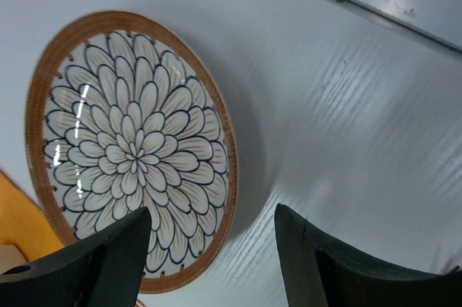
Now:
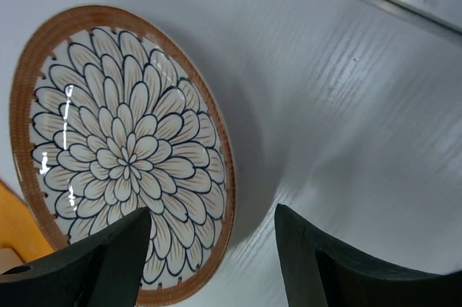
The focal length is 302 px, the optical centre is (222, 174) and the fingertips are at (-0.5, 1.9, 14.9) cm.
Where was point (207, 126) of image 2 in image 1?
[212, 121]
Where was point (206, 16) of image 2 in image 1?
[213, 22]
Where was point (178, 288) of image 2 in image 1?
[180, 274]
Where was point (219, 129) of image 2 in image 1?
[223, 121]
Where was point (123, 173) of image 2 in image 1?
[130, 167]
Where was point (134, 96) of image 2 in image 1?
[144, 94]
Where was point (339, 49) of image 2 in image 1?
[339, 59]
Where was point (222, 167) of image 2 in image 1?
[225, 157]
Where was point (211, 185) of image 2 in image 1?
[214, 176]
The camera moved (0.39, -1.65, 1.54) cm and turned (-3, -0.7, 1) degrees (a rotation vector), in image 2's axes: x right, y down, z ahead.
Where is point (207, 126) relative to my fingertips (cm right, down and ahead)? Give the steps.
In image 1: (212, 121)
Lens distortion: small
With the camera's turn undone = (212, 121) rotated by (3, 0.7, -1) degrees = (215, 105)
Shift in y = 105 - 126 = -21 px
Pixels from centre = 105 - 174 = -69 px
Depth = (focal length · move down - pixels from centre · move ahead) / shift = (302 · (-1.65) - (-69) · 1.54) / (-21) = (-498.3 - (-106.26)) / (-21) = -392.04 / (-21) = 18.7 cm
Right of the camera = (x - centre x) · depth / focal length = (207 - 222) · 18.7 / 302 = -0.9 cm
Down from the camera = (y - centre y) · depth / focal length = (126 - 174) · 18.7 / 302 = -3.0 cm
From the fingertips = (right, down, depth) - fingertips = (-0.9, -3.0, 18.7) - (-0.5, 1.9, 14.9) = (-0.4, -4.9, 3.8) cm
Would closing now pinch that exact spot? no
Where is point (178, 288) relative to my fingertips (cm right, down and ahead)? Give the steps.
In image 1: (180, 274)
Lens distortion: small
With the camera's turn undone = (180, 274) rotated by (3, 0.7, -1) degrees = (186, 257)
Shift in y = 257 - 288 = -31 px
Pixels from centre = 257 - 174 = 83 px
Depth = (focal length · move down - pixels from centre · move ahead) / shift = (302 · (-1.65) - 83 · 1.54) / (-31) = (-498.3 - 127.82) / (-31) = -626.12 / (-31) = 20.2 cm
Right of the camera = (x - centre x) · depth / focal length = (178 - 222) · 20.2 / 302 = -2.9 cm
Down from the camera = (y - centre y) · depth / focal length = (288 - 174) · 20.2 / 302 = 7.6 cm
From the fingertips = (right, down, depth) - fingertips = (-2.9, 7.6, 20.2) - (-0.5, 1.9, 14.9) = (-2.4, 5.7, 5.3) cm
Would closing now pinch that exact spot? no
